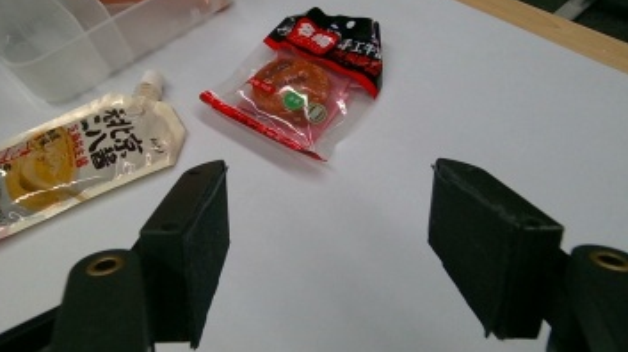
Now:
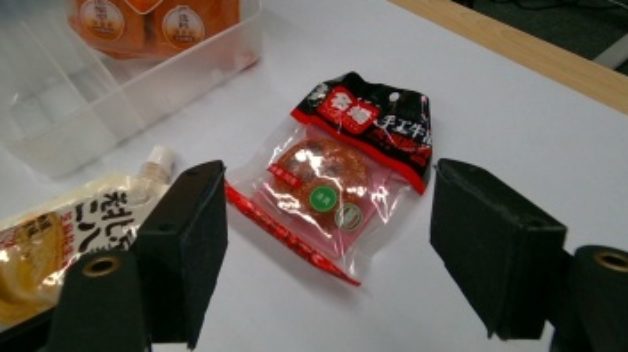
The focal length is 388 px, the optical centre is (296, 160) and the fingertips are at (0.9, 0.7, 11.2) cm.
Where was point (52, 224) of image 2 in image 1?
[61, 135]
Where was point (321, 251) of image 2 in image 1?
[294, 140]
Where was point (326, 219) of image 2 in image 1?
[297, 115]
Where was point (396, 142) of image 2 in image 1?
[353, 59]
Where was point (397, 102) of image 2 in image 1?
[353, 28]
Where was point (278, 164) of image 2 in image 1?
[255, 77]
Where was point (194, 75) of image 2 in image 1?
[175, 14]
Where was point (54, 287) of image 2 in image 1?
[71, 180]
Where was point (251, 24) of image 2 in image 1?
out of view
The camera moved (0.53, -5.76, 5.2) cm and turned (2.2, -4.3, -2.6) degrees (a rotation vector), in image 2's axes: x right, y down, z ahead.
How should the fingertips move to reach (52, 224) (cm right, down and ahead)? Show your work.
Match in image 1: (61, 135)
Lens distortion: small
Corrected for the turn = (61, 135) rotated by (-2.2, 4.3, 2.6) degrees = (101, 141)
Disparity in y = 141 - 224 = -83 px
Pixels from centre = 141 - 160 = -19 px
Depth = (focal length × move down - pixels from centre × move ahead) / disparity = (388 × (-5.76) - (-19) × 5.2) / (-83) = (-2234.88 - (-98.8)) / (-83) = -2136.08 / (-83) = 25.7 cm
Right of the camera ≈ -16.3 cm
Down from the camera ≈ 4.3 cm
Offset = (right, down, depth) - fingertips = (-16.3, 4.3, 25.7) - (0.9, 0.7, 11.2) = (-17.2, 3.6, 14.5) cm
Would closing now pinch that exact spot? no
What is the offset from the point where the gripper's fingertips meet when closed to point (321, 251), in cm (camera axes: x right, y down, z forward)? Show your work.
Match in image 1: (294, 140)
Lens distortion: small
Corrected for the turn = (294, 140) rotated by (-2.2, 4.3, 2.6) degrees = (324, 155)
Disparity in y = 155 - 251 = -96 px
Pixels from centre = 155 - 160 = -5 px
Depth = (focal length × move down - pixels from centre × move ahead) / disparity = (388 × (-5.76) - (-5) × 5.2) / (-96) = (-2234.88 - (-26)) / (-96) = -2208.88 / (-96) = 23.0 cm
Right of the camera = (x - centre x) × depth / focal length = (321 - 296) × 23.0 / 388 = 1.5 cm
Down from the camera = (y - centre y) × depth / focal length = (251 - 160) × 23.0 / 388 = 5.4 cm
Offset = (right, down, depth) - fingertips = (1.5, 5.4, 23.0) - (0.9, 0.7, 11.2) = (0.6, 4.7, 11.8) cm
Would closing now pinch that exact spot? no
